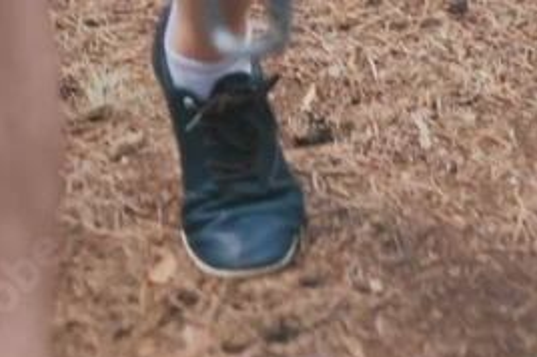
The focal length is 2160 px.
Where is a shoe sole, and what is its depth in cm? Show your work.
Location: (243, 271)
Endpoints: (195, 263), (295, 257)
Size in the image = sqrt((295 - 195)**2 + (263 - 257)**2) = 100 px
True size ~ 8.8 cm
Depth = focal length * true size / size in the image = 2160 * 8.8 / 100 = 190.1 cm
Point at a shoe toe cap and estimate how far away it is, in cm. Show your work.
Location: (243, 245)
Endpoints: (187, 249), (299, 241)
Size in the image = sqrt((299 - 187)**2 + (249 - 241)**2) = 112 px
True size ~ 9.9 cm
Depth = focal length * true size / size in the image = 2160 * 9.9 / 112 = 190.9 cm
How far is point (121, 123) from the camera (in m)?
2.16
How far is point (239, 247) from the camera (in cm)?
189.5
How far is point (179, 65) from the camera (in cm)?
191.5
